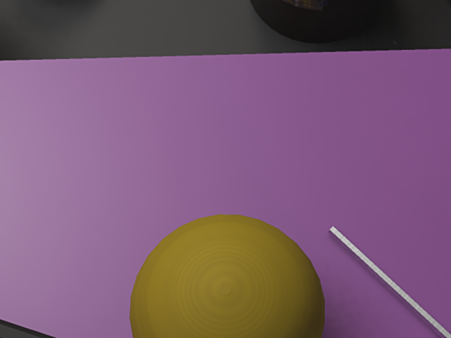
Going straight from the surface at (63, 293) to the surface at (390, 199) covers 11.1 centimeters.
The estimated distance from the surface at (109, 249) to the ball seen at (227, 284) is 7.4 centimeters.
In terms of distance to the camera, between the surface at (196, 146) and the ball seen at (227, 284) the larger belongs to the surface at (196, 146).
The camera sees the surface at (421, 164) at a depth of 35.4 centimeters.
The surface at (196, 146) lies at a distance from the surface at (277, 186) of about 3.1 centimeters.
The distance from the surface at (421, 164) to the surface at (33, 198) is 13.0 centimeters.
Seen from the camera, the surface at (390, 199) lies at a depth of 35.0 centimeters.
